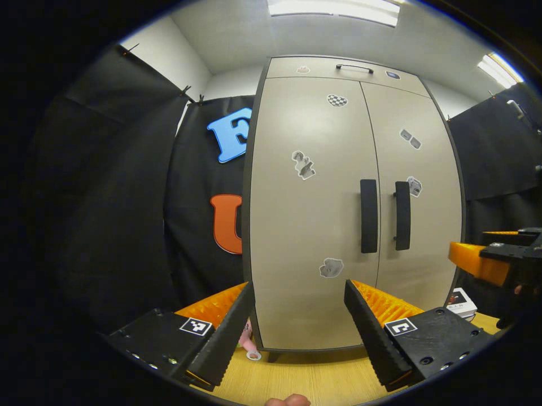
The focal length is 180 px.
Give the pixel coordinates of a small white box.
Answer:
(462, 301)

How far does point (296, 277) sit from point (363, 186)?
219 millimetres

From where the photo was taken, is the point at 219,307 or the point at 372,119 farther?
the point at 372,119

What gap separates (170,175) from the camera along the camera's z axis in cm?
73.3

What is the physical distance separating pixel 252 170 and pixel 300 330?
0.38 m

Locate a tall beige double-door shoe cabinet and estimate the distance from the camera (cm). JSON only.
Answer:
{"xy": [312, 225], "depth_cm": 30.4}

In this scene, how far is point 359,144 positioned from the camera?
30.5 cm

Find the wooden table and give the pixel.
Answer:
[306,378]

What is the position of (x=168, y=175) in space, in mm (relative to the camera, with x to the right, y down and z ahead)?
(-479, -143, 729)

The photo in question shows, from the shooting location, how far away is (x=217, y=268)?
0.72 metres

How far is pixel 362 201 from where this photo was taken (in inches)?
10.47

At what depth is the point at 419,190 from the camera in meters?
0.28

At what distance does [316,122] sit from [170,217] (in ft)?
2.33

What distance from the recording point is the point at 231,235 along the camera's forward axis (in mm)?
731

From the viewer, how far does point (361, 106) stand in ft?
1.02

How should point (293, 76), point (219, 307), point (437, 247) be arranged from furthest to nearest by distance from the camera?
point (293, 76)
point (437, 247)
point (219, 307)

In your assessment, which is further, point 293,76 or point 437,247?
point 293,76

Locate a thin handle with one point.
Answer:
(354, 67)

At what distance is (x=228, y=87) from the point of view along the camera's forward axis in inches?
33.75

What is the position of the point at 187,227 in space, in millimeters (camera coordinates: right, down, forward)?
(-368, 117, 725)

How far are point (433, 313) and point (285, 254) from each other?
26.7 cm
